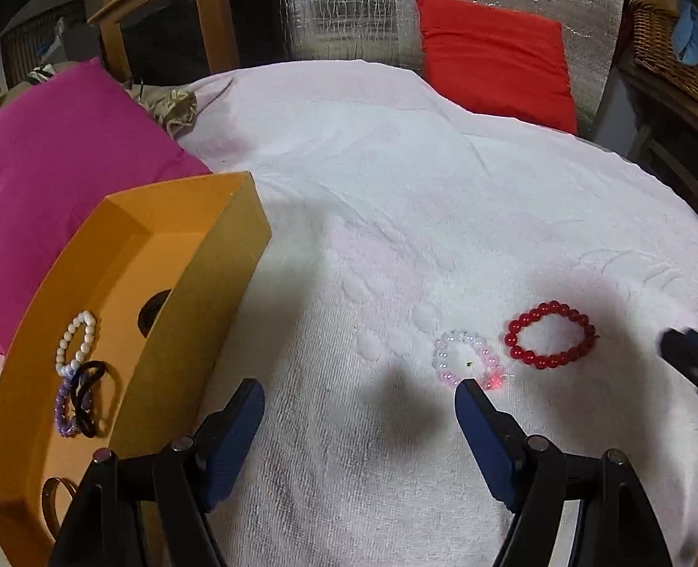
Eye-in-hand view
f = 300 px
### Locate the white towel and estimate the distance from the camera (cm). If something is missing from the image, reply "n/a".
x=407, y=212, 26 cm

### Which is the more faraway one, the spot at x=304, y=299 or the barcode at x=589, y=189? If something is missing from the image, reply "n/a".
n/a

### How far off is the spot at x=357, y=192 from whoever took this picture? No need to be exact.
28 cm

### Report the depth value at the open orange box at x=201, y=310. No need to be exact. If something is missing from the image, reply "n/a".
16 cm

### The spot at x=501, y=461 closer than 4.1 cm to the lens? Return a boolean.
False

